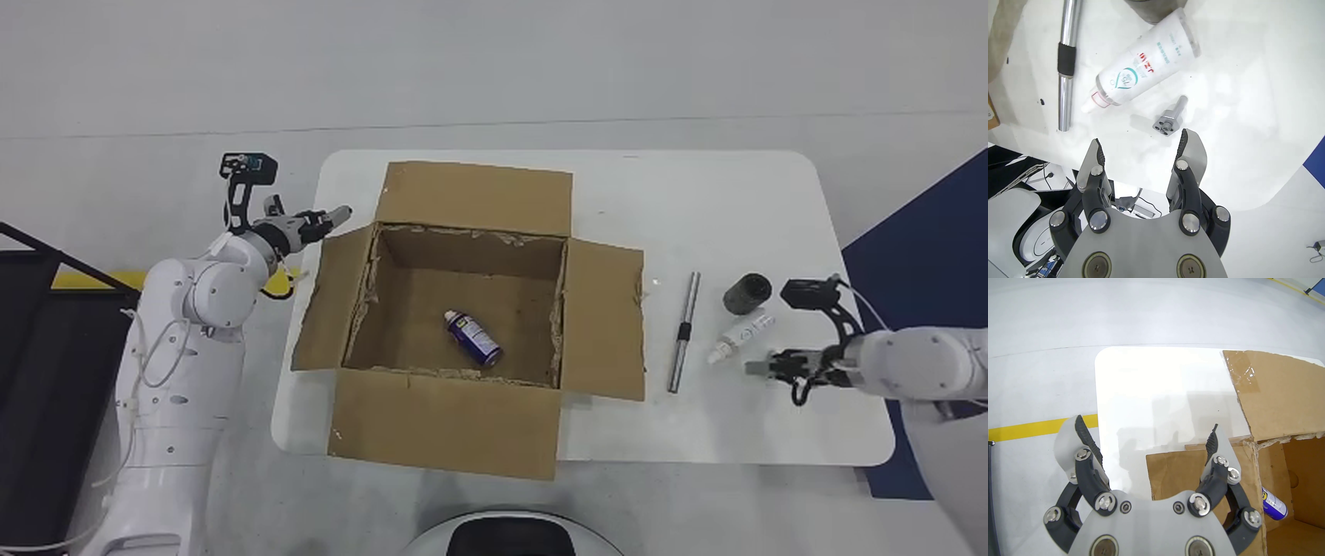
(1) is the blue spray can at pixel (x=1275, y=505) further away than 0.43m from cam
Solution: No
(2) is point (x=1074, y=444) further away than 0.05m from cam
Solution: Yes
(3) is point (x=1232, y=305) further away than 0.66m from cam
Solution: Yes
(4) is point (x=1190, y=384) further away than 0.2m from cam
Solution: Yes
